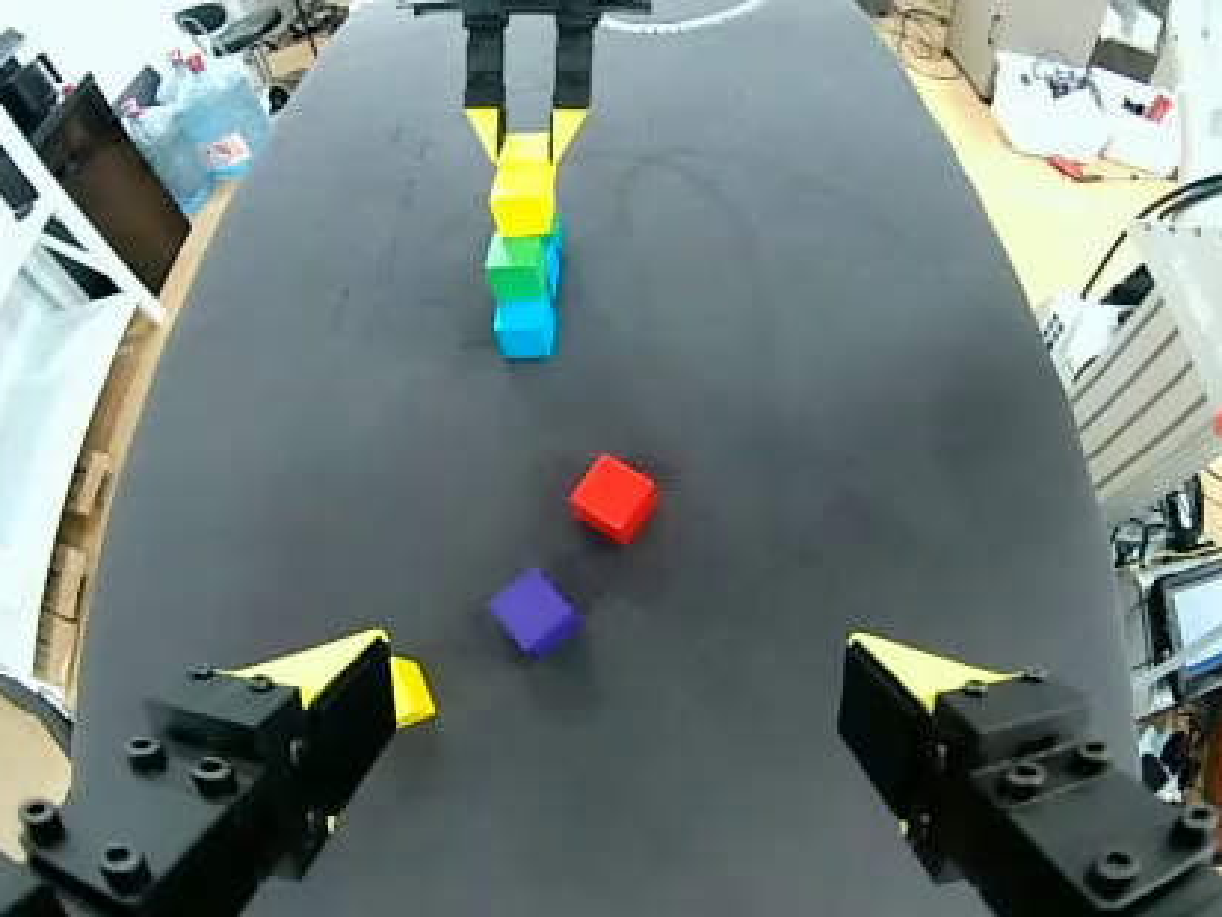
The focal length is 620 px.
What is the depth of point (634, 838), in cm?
24.7
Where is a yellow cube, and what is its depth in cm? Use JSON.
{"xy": [522, 202], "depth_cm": 33.1}
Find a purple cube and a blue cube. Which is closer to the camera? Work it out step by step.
Purple cube: at (531, 607), depth ≈ 28.0 cm
Blue cube: at (522, 320), depth ≈ 35.9 cm
Comparison: 28.0 < 35.9
Answer: purple cube
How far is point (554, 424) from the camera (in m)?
0.360
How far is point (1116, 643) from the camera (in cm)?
25.6
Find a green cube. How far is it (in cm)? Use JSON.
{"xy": [516, 261], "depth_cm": 34.2}
